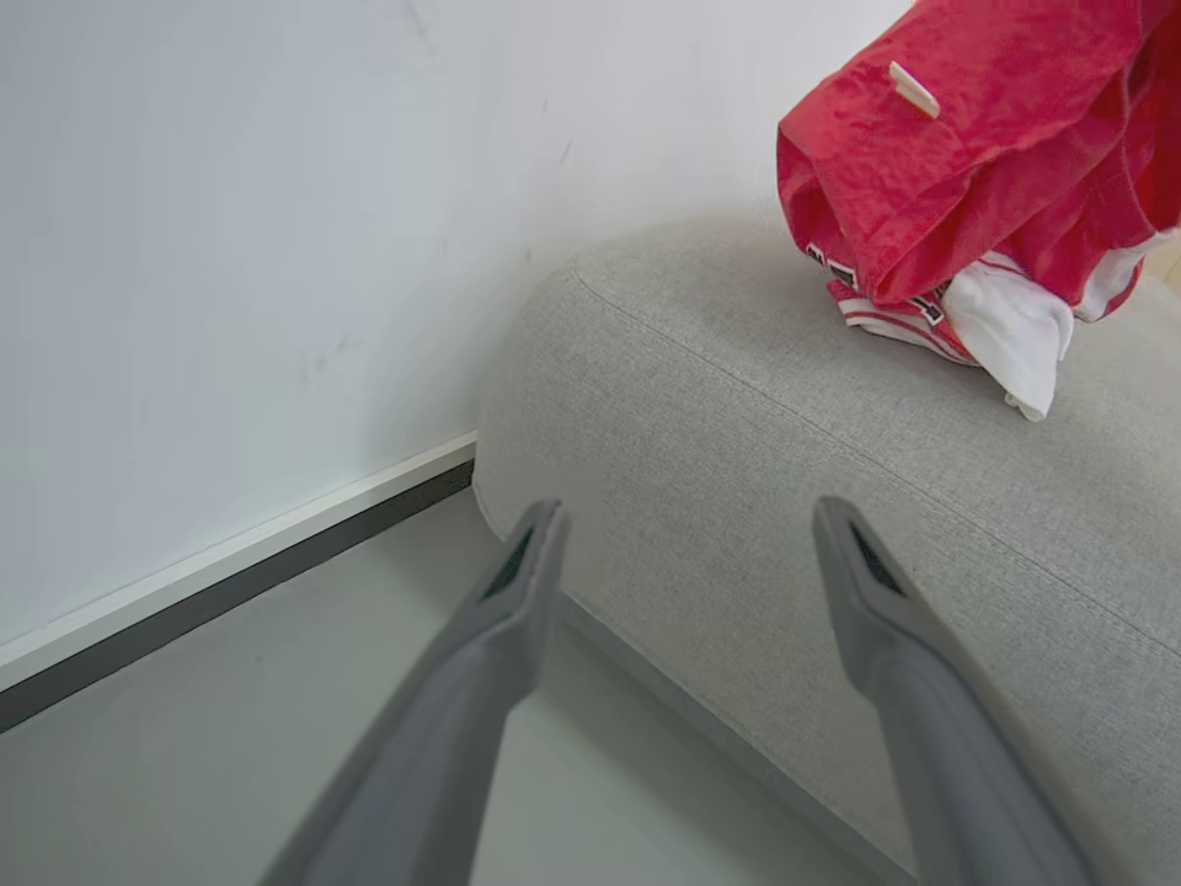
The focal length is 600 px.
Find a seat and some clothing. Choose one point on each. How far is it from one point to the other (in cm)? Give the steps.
Seat: pixel (997, 517), depth ≈ 31.5 cm
Clothing: pixel (972, 185), depth ≈ 31.5 cm
Difference in the image plane ≈ 17.7 cm
Depth difference = 31.5 - 31.5 = 0.0 cm
Distance = sqrt(difference in the image plane^2 + depth difference^2) = sqrt(17.7^2 + 0.0^2) = 17.7 cm
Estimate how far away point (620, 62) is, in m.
0.528
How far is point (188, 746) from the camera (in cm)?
41.2
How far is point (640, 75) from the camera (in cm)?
55.7
